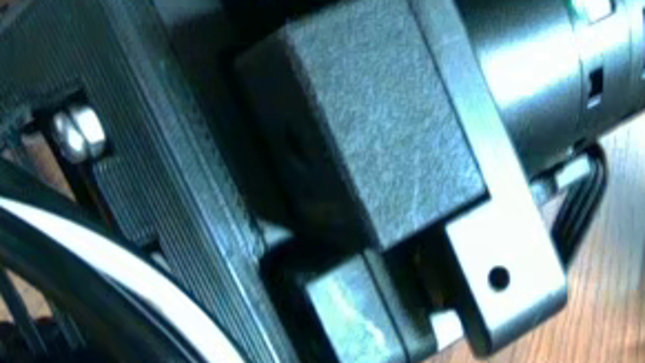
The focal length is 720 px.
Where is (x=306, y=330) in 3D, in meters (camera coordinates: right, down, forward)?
(-0.002, 0.019, 0.091)

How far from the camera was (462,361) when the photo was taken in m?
0.312

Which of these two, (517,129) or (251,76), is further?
(517,129)

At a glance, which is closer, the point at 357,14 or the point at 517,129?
the point at 357,14

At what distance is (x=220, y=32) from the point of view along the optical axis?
0.304 feet

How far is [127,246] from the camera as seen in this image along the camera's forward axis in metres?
0.078

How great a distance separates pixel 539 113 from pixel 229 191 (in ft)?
0.162

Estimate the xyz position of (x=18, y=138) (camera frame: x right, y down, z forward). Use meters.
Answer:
(-0.040, -0.006, 0.093)

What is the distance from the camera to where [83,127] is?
0.090 metres

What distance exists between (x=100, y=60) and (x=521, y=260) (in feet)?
0.185

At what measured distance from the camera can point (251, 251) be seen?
0.091 m

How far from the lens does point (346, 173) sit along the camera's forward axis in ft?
0.266

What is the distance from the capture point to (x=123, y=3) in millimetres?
86

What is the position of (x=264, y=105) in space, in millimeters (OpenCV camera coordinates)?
(-7, -9, 88)

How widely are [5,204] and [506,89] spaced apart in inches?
2.72

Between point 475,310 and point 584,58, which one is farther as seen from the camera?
point 584,58

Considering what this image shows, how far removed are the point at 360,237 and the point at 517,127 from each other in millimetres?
38

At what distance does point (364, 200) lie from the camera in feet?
0.267

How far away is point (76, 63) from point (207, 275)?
3.1 centimetres

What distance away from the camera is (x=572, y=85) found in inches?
4.37
